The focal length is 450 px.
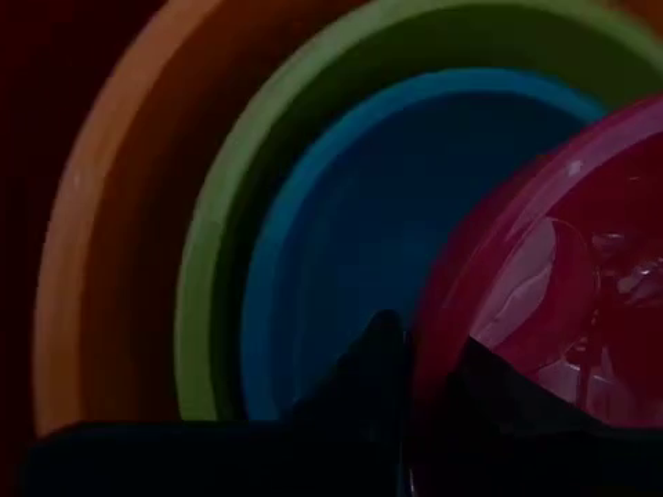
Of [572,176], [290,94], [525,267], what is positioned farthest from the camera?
[525,267]

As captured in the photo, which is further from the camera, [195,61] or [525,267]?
[525,267]

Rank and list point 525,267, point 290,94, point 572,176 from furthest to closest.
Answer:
point 525,267
point 290,94
point 572,176

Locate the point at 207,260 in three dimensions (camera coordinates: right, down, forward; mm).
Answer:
(-26, 2, 96)

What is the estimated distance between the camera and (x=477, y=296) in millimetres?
79

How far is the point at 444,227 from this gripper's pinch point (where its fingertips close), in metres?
0.04

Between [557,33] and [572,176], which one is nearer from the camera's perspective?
[572,176]

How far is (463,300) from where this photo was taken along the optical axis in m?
0.08

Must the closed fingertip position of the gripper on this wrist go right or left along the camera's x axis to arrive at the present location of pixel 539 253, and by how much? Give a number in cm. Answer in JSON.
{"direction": "right", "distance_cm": 4.3}

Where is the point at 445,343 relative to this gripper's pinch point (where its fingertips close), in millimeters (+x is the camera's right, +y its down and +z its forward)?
(3, -2, -28)

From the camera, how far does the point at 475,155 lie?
135 mm

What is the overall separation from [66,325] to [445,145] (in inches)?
4.13

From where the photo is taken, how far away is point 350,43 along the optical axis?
0.353 feet

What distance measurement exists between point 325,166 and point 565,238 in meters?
0.07

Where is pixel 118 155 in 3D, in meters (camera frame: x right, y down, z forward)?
(-0.041, -0.018, 0.089)

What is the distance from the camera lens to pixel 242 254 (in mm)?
106

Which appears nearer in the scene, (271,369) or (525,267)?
(271,369)

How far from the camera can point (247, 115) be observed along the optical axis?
101 mm

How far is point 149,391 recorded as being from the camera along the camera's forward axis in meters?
0.10

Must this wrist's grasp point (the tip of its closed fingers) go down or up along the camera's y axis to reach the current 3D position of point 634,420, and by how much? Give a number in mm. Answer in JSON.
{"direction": "down", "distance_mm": 34}

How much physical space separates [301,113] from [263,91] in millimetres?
11

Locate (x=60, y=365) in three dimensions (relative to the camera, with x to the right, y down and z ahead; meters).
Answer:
(-0.049, 0.021, 0.083)

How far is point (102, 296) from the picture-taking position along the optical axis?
0.296 feet

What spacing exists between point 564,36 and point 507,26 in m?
0.02

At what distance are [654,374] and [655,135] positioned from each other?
8.4 cm

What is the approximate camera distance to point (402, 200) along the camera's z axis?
0.14 metres
